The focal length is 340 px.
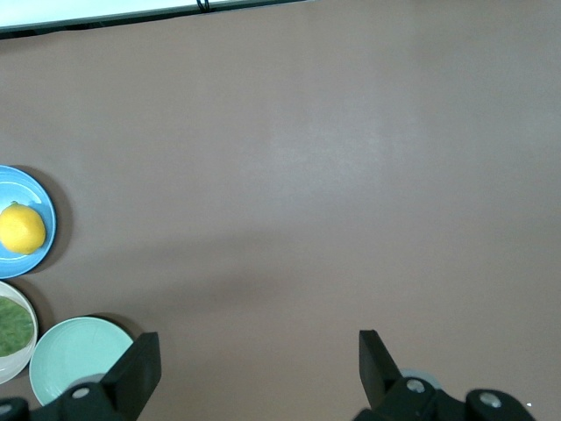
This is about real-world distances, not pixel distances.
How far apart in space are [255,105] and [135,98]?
0.695 feet

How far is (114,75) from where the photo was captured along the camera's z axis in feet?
1.94

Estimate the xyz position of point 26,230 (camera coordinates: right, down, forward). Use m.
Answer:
(-0.426, 0.031, 0.559)

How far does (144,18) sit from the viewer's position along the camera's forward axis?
0.59 metres

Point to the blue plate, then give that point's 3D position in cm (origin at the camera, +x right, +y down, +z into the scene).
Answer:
(41, 191), at (-42.0, -3.5, 58.6)

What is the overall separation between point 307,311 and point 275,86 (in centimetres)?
40.9

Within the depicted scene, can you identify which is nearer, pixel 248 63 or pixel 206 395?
pixel 248 63

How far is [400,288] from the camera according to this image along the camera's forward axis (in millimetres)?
623

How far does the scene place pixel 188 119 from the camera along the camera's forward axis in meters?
0.60

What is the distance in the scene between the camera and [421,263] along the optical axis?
62.0cm

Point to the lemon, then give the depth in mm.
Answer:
(22, 228), 557 mm

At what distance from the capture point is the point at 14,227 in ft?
1.82

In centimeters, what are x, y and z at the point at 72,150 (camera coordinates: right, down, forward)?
(-37.4, -10.9, 59.8)

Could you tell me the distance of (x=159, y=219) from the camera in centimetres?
60.9

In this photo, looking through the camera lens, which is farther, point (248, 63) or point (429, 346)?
point (429, 346)

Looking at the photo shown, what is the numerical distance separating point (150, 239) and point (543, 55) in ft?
2.54

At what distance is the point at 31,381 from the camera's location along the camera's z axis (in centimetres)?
59.7

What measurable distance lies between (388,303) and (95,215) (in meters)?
0.56
